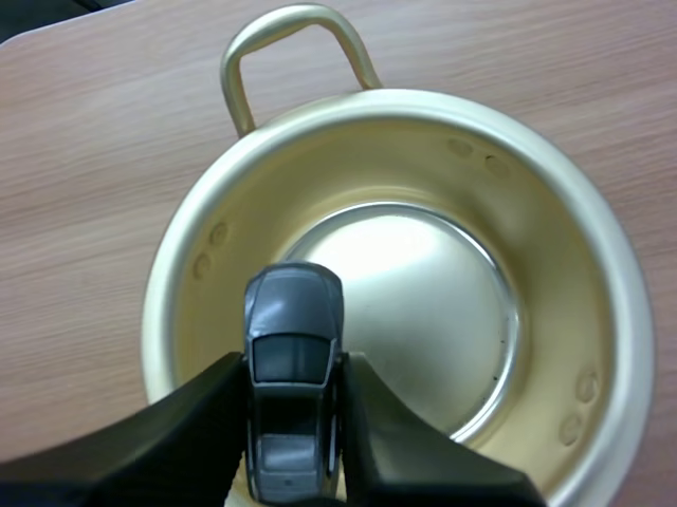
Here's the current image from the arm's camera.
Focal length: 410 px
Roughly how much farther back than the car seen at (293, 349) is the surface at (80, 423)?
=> about 4.5 inches
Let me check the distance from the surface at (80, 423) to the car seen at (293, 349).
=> about 7.2 inches
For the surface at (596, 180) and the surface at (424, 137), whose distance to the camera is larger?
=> the surface at (596, 180)
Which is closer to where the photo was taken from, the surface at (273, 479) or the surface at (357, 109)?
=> the surface at (273, 479)
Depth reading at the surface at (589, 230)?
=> about 5.0 inches
